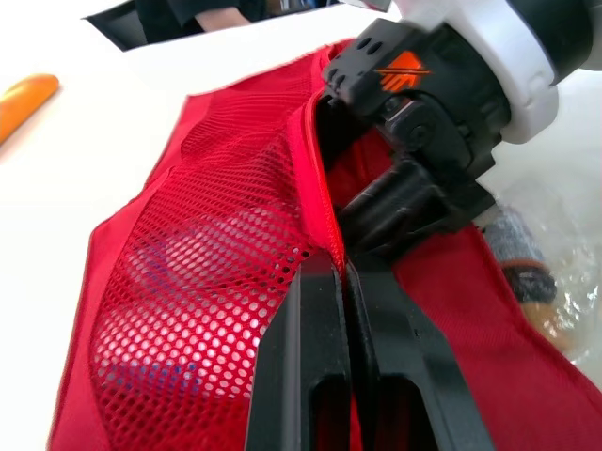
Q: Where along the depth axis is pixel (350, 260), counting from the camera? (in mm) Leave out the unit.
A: 84
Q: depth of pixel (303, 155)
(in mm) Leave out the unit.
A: 125
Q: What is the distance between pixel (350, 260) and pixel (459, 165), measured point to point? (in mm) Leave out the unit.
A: 57
